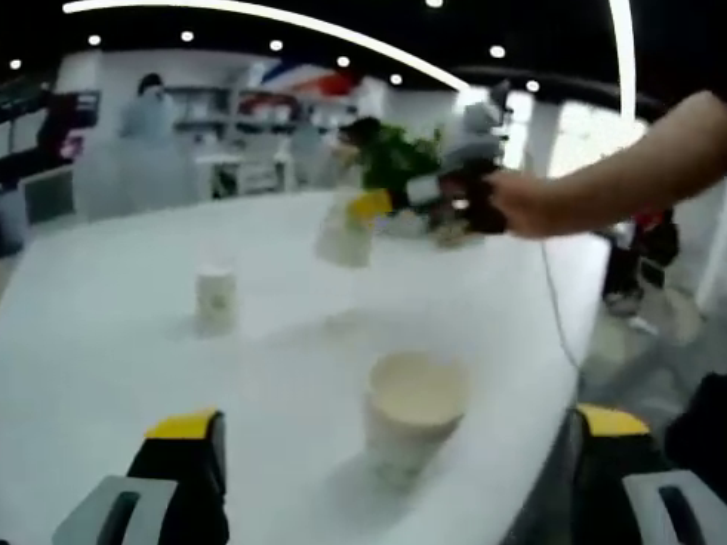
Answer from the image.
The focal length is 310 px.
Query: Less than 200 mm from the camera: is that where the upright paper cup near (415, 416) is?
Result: yes
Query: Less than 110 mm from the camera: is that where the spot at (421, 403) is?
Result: no
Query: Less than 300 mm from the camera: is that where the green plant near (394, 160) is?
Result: no
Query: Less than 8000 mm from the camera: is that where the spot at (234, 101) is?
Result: yes
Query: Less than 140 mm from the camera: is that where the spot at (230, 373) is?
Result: no
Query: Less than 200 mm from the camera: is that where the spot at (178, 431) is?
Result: yes
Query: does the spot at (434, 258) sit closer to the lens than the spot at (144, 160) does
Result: yes
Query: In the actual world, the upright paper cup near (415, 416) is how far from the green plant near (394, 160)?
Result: 679 mm
